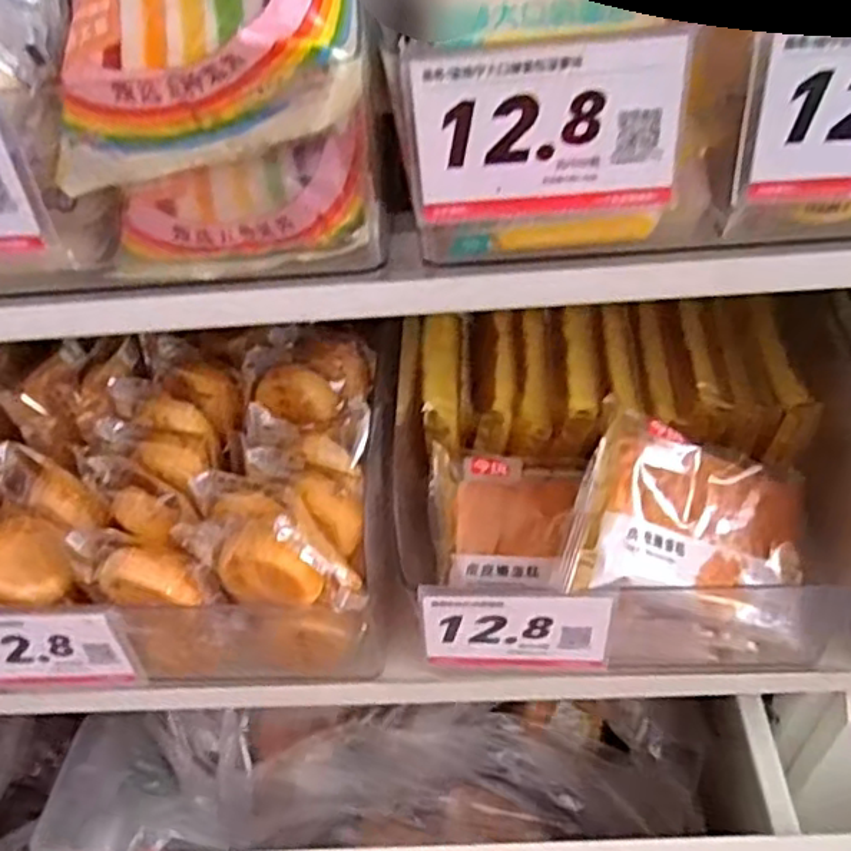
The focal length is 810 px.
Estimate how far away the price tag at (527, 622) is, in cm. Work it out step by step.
Edges: (421, 624), (609, 632)
Physical size ≈ 9.9 cm
Apparent size = √((609 − 421)² + (632 − 624)²) = 188 px
Depth = focal length × physical size / apparent size = 810 × 9.9 / 188 = 42.7 cm
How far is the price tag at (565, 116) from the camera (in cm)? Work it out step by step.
Edges: (414, 142), (681, 118)
Physical size ≈ 9.8 cm
Apparent size = √((681 − 414)² + (142 − 118)²) = 268 px
Depth = focal length × physical size / apparent size = 810 × 9.8 / 268 = 29.6 cm
